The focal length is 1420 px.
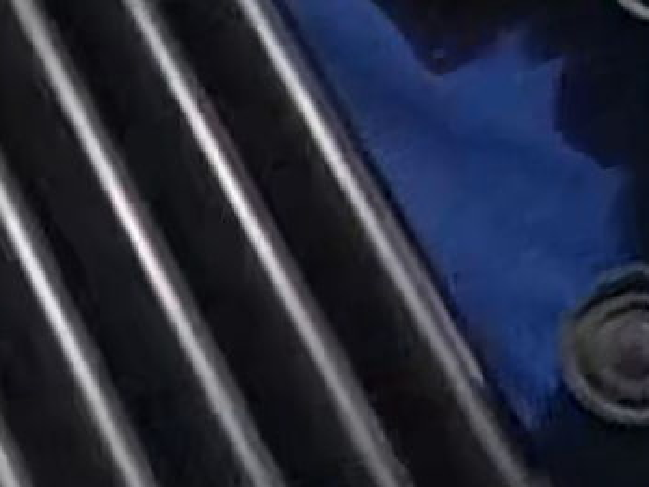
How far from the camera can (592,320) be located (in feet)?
1.028

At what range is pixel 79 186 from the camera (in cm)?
34.9

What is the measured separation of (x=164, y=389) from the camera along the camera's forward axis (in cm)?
33.1

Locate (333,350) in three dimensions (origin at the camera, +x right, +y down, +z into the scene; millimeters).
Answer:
(2, 25, 328)

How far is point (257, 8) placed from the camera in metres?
0.357

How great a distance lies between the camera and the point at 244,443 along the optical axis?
0.324 m

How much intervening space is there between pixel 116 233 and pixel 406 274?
70mm

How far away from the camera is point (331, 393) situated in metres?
0.326

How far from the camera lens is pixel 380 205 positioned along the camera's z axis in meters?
0.339

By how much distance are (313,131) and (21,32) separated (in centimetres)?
8.0

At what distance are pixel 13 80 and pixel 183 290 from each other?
0.071 metres

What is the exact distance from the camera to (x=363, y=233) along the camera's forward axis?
337 millimetres

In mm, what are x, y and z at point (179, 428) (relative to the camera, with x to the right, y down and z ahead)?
(-33, 42, 327)

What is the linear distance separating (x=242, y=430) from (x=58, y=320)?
2.05 inches

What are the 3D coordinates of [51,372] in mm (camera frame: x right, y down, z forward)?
(-63, 30, 336)

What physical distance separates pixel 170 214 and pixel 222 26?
0.166 ft

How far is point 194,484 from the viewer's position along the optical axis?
323 mm

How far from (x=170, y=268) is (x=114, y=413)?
36mm
